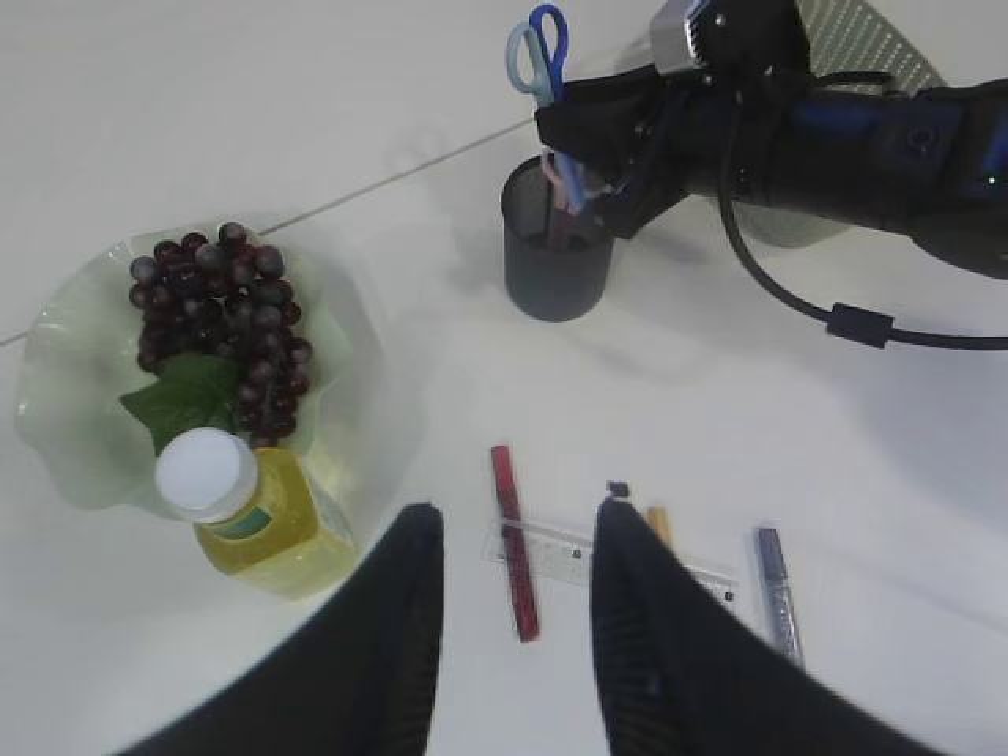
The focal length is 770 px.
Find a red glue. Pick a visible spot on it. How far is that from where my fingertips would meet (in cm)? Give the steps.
Where the fingertips would meet: pixel (519, 556), depth ≈ 12.0 cm
Red glue: pixel (512, 544), depth ≈ 52.4 cm
Forward = object depth − fingertip depth = 52.4 − 12.0 = 40.4 cm
Right of the fingertips ≈ 0.3 cm
Down from the fingertips ≈ 9.8 cm
Straight-line distance = √(forward² + right² + down²) = √(40.4² + 0.3² + 9.8²) = 41.6 cm
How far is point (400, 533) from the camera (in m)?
0.11
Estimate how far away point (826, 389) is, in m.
0.57
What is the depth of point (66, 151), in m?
0.67
